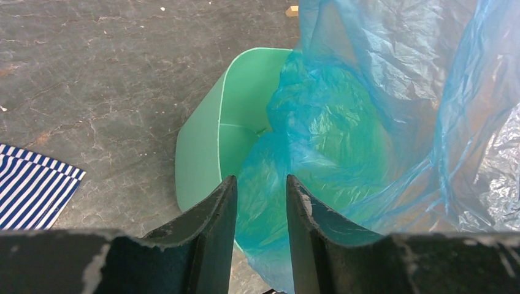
Prompt: Lateral offset, tool tip to the trash bin at (226,125)? I need it in m. Answer in JSON. Count left as positive.
Response: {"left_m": 0.068}

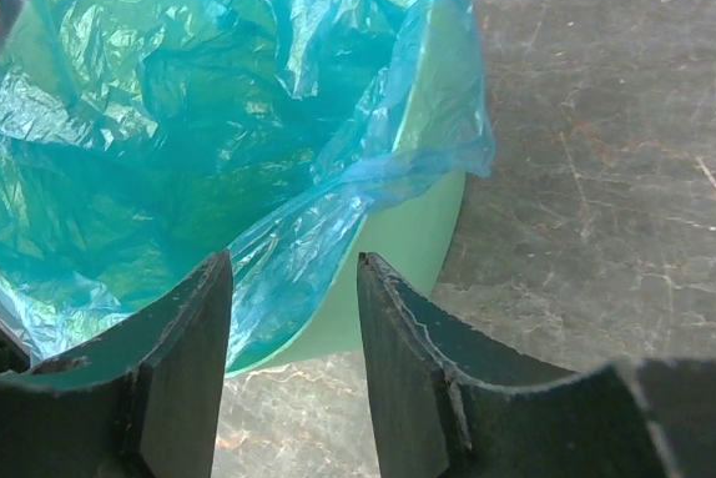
Prompt: Lateral offset, tool tip to the trash bag at (233,35)? I need it in m. Answer in JSON. Use signs: + is left.
Response: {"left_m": 0.032}

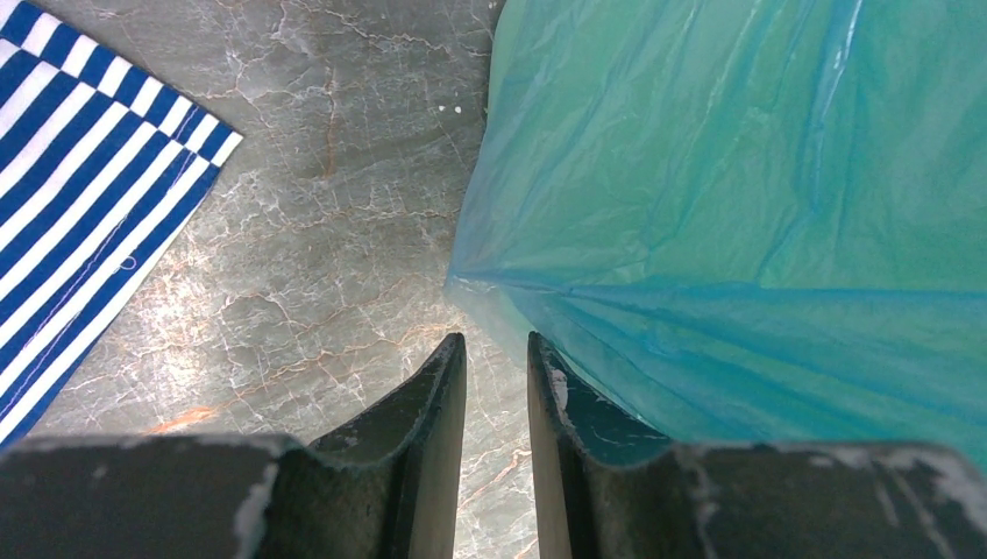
Prompt: Lateral offset, tool tip to the striped cloth at (114,151)? I need it in m. Answer in JSON. Use signs: + is left.
Response: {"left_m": 0.128}

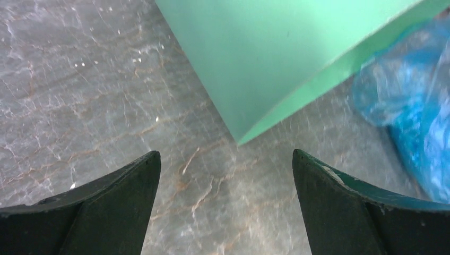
Prompt: Lateral offset, tool tip to the trash bag at (400,90)? I need it in m. Answer in JSON. Positive means left.
Response: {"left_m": -0.190}

